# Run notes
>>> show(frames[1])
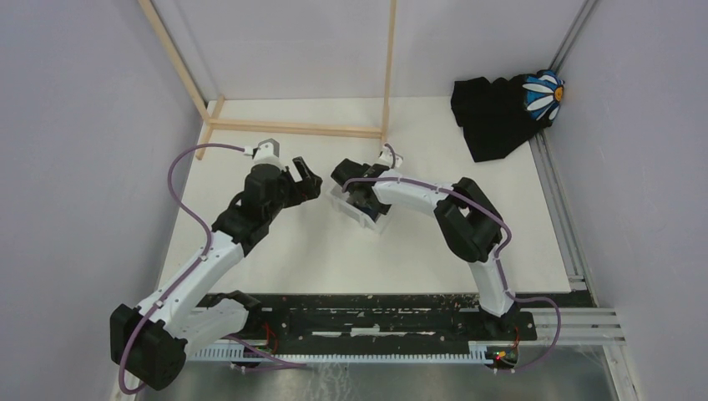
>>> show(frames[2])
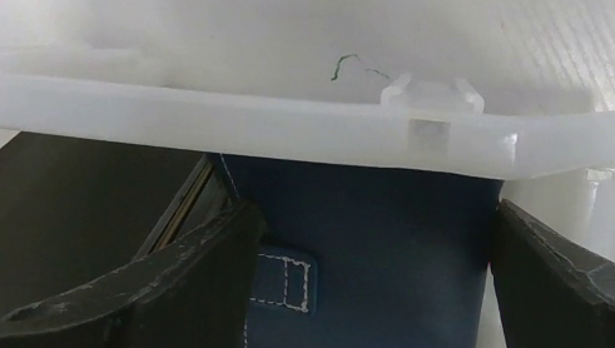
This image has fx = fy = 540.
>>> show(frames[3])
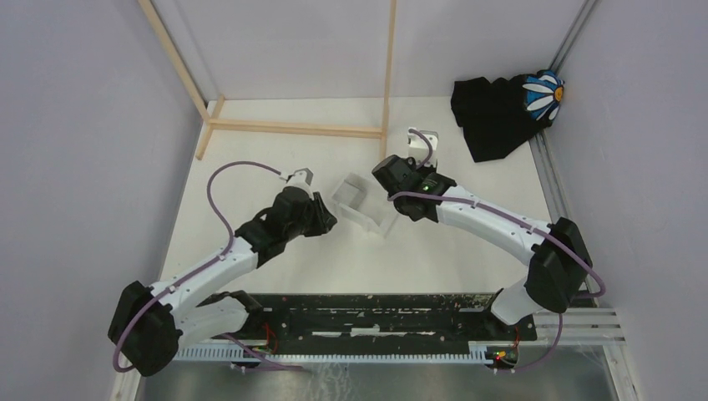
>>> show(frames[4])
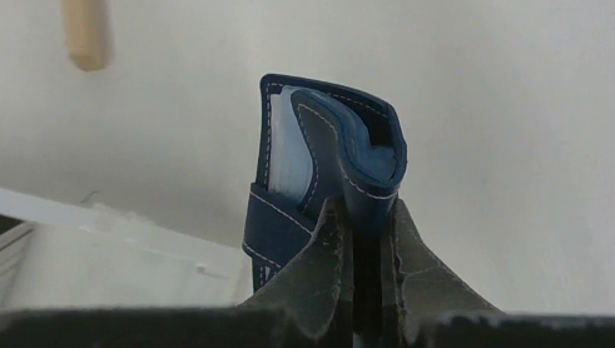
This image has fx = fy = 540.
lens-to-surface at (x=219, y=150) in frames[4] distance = 32.9 cm
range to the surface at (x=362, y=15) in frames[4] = 34.8 cm
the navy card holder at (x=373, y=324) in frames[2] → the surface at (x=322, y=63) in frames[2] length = 7.9 cm
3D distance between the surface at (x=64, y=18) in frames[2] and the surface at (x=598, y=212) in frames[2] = 18.2 cm
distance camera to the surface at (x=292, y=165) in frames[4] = 15.7 cm
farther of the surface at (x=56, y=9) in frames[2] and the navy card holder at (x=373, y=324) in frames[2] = the surface at (x=56, y=9) in frames[2]
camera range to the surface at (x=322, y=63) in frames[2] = 16.9 cm
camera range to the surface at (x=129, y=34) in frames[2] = 18.0 cm
